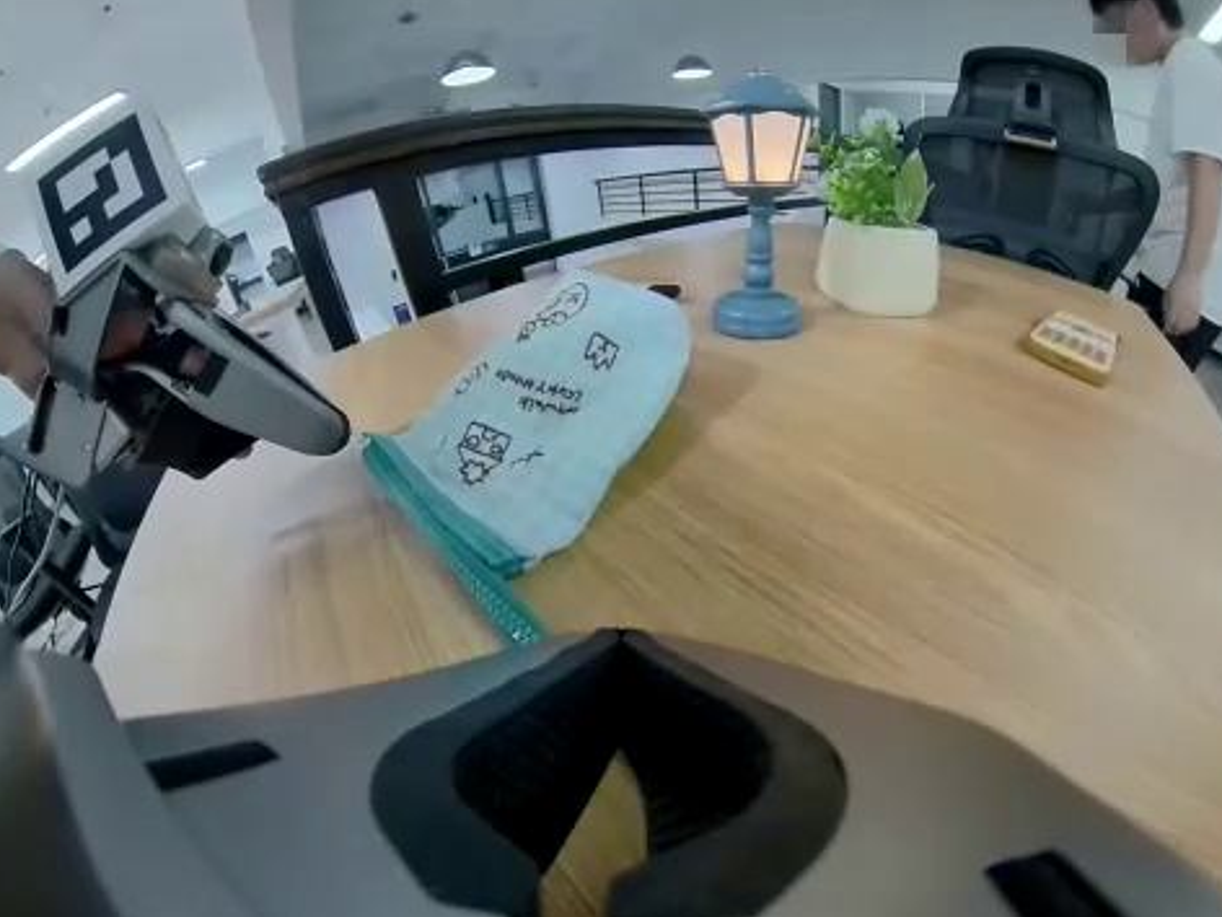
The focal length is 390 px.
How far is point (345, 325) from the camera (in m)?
0.49
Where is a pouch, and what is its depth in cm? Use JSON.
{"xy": [537, 397], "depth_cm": 18.1}
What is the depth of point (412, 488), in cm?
16.6
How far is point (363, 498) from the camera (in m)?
0.18
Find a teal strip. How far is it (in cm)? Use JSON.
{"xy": [444, 537], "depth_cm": 14.3}
